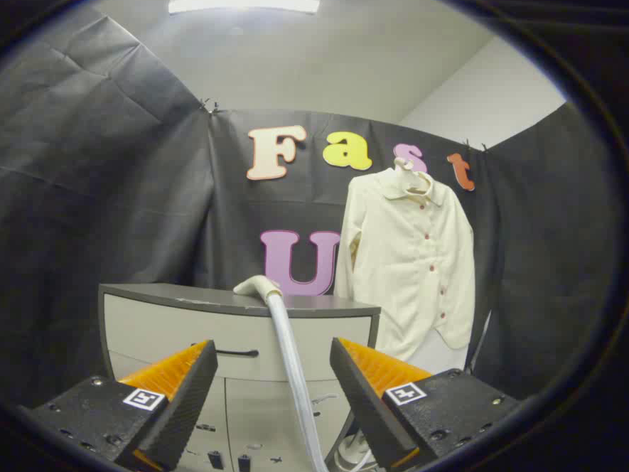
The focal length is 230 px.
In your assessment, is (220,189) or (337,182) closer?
(220,189)

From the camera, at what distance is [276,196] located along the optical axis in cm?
94.4

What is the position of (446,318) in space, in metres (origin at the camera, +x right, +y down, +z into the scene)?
(0.373, 0.247, 0.527)

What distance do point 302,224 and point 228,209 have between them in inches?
12.11

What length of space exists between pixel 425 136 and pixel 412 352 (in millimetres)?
1374

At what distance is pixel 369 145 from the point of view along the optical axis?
1.114 m

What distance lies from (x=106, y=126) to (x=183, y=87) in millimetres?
470

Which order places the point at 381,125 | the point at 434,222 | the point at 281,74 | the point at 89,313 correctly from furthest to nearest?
the point at 281,74 → the point at 381,125 → the point at 434,222 → the point at 89,313

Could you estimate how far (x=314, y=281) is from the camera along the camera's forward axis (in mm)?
879

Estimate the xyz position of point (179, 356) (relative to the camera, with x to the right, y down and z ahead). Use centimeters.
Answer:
(-7.7, 8.4, 10.4)

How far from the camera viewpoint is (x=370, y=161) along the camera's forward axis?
107.9cm

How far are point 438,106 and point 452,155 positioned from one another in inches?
58.88

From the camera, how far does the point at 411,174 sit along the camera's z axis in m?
0.704

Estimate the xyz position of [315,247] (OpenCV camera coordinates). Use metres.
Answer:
(0.007, 0.049, 0.916)

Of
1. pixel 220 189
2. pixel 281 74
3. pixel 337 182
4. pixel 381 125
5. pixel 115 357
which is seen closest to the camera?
pixel 115 357

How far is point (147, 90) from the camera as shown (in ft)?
1.552

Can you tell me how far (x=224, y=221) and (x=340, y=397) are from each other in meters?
0.790

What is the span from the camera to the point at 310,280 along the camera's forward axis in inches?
34.43

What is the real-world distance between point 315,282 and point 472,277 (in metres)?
0.573

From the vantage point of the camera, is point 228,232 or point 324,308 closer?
point 324,308

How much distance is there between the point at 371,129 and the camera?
45.69 inches

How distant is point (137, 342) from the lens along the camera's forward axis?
277 millimetres

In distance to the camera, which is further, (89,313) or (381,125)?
(381,125)
